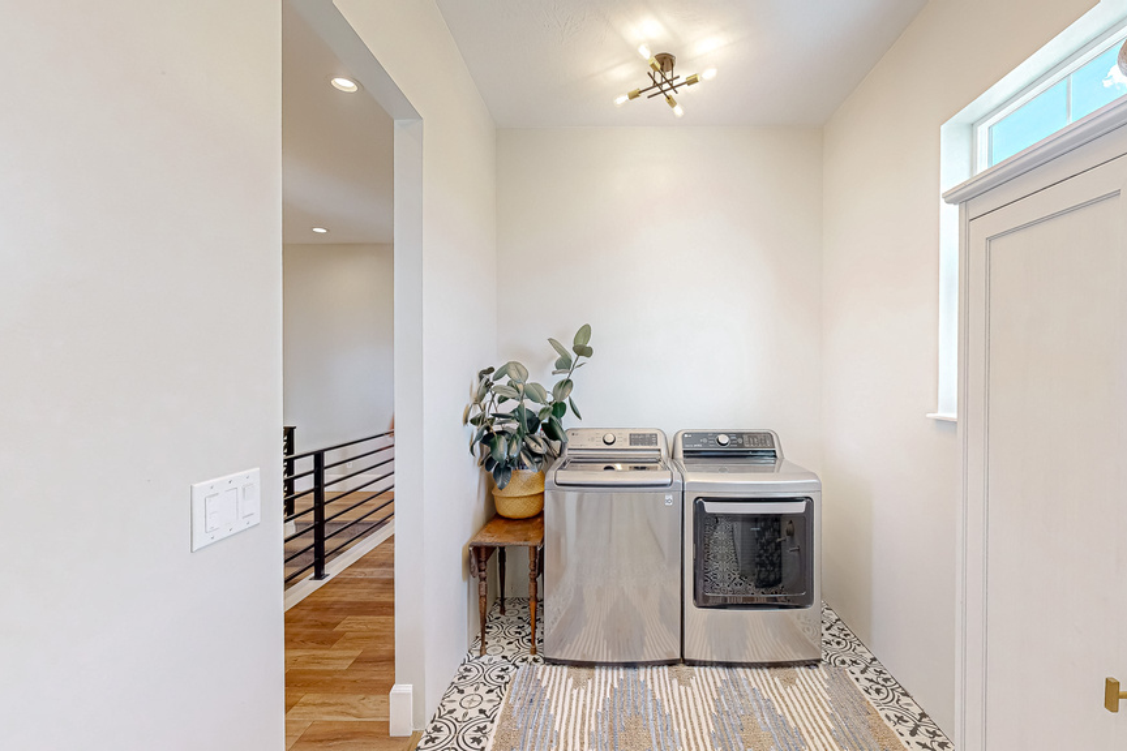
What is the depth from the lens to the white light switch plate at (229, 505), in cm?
88.0
